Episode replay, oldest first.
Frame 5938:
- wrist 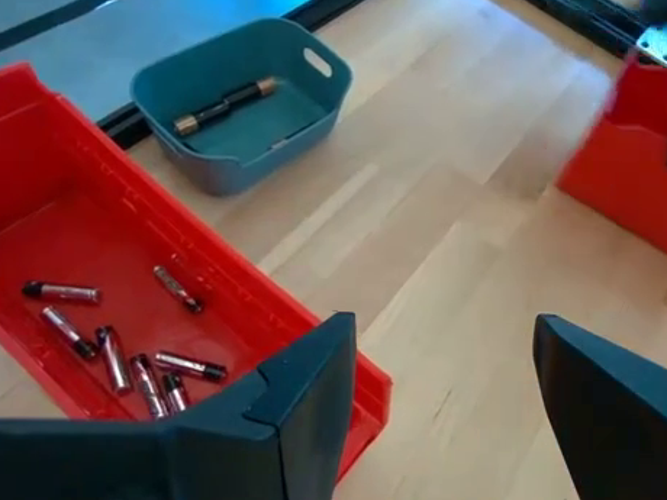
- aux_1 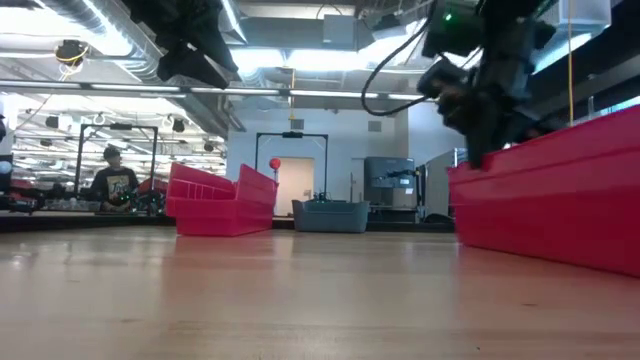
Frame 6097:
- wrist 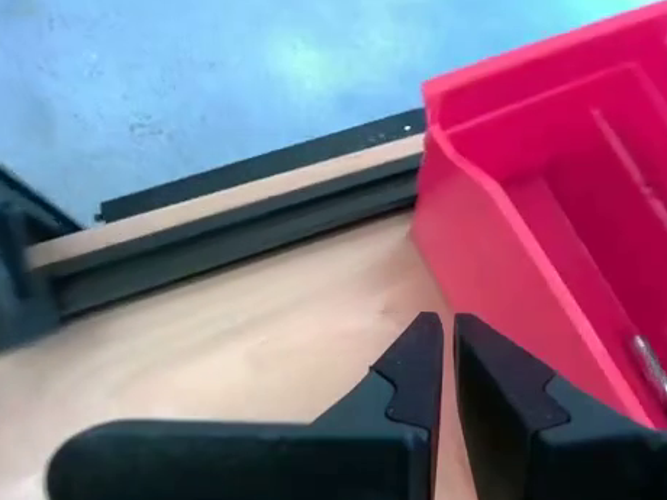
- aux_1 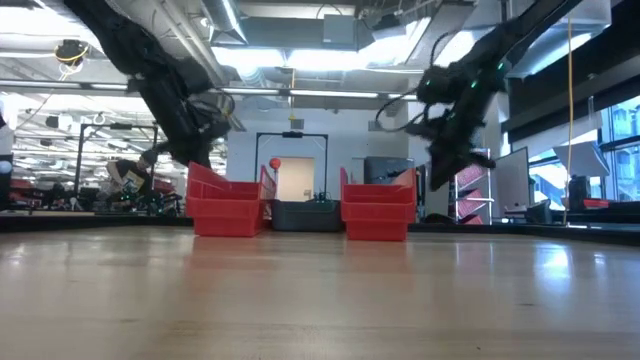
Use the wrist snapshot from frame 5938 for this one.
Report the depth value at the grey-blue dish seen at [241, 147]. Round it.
16 inches.
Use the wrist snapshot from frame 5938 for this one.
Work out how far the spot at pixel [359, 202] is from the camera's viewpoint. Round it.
16 inches.
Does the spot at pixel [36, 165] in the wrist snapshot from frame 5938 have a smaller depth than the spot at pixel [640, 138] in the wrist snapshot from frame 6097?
Nope.
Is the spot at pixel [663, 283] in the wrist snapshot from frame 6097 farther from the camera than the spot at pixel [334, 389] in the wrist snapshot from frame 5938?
Yep.
